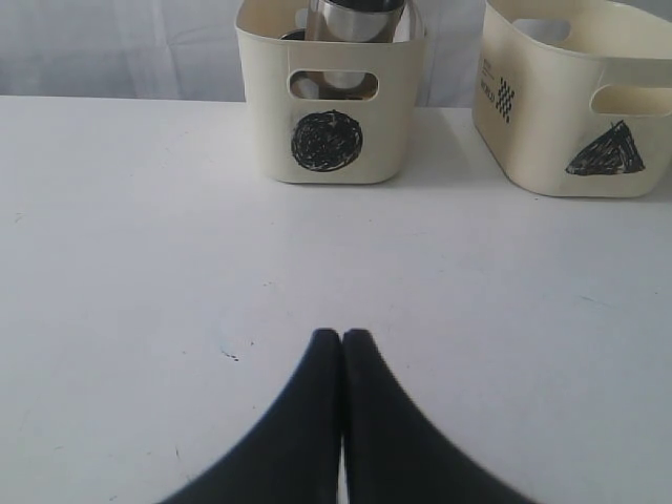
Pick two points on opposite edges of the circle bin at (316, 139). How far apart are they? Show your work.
Physical span ≈ 15.7 cm
Edges: (246, 91), (417, 91)
Span in pixels = 417 - 246 = 171 px
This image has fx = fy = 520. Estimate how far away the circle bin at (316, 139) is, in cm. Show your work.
Depth = focal length × physical span / span in pixels = 520 × 15.7 / 171 = 47.7 cm
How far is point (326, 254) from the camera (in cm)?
42.7
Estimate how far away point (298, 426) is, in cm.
7.7
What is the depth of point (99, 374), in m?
0.317
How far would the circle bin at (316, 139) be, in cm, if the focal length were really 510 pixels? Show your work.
Depth = focal length × physical span / span in pixels = 510 × 15.7 / 171 = 46.8 cm
